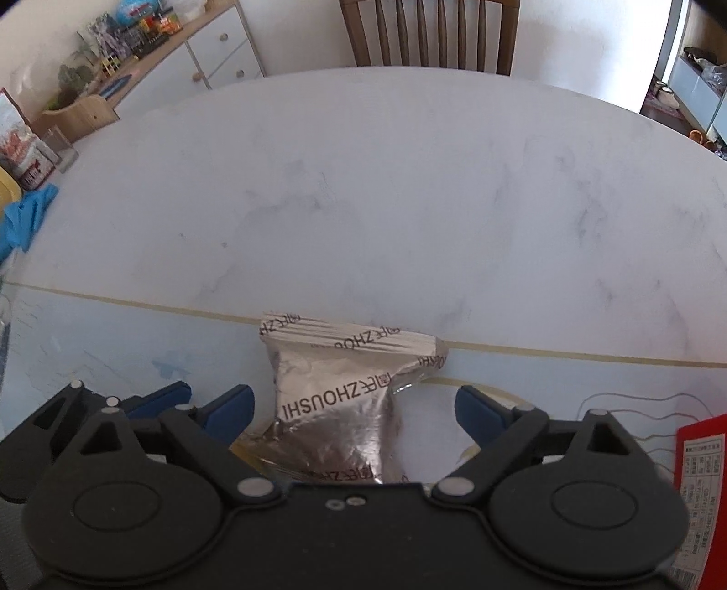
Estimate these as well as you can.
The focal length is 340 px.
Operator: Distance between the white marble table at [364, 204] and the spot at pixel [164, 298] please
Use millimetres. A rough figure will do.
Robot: 117 millimetres
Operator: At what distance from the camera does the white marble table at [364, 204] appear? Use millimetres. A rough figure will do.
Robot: 173 millimetres
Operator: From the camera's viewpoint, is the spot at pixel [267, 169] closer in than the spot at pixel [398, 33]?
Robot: Yes
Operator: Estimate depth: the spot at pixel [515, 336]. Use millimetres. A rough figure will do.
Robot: 141 millimetres
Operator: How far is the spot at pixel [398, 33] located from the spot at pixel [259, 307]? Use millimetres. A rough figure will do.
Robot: 664 millimetres
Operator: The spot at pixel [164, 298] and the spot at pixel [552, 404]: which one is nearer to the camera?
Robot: The spot at pixel [552, 404]
